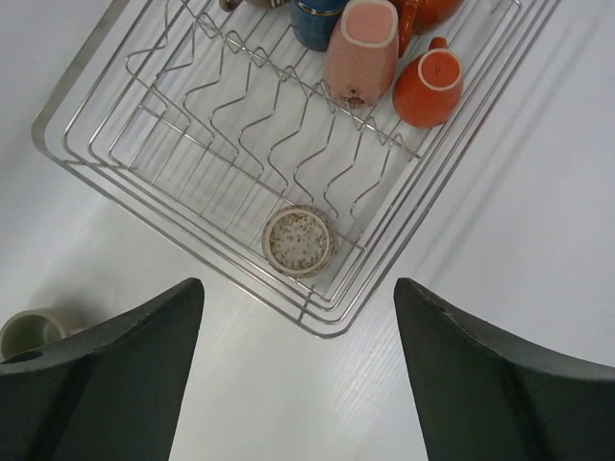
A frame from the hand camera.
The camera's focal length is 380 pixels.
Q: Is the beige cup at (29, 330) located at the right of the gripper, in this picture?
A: nope
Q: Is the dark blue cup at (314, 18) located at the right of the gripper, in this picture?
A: yep
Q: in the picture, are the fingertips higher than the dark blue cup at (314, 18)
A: Nope.
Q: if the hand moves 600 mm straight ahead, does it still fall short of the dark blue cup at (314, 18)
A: nope
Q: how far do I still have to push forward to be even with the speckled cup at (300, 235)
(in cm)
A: Along the gripper's pointing direction, the speckled cup at (300, 235) lies ahead of the fingertips by 13.6 cm.
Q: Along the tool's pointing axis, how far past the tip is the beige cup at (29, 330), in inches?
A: Counting only the direction the gripper points, the beige cup at (29, 330) is ahead of the jaw tips by 3.4 in.
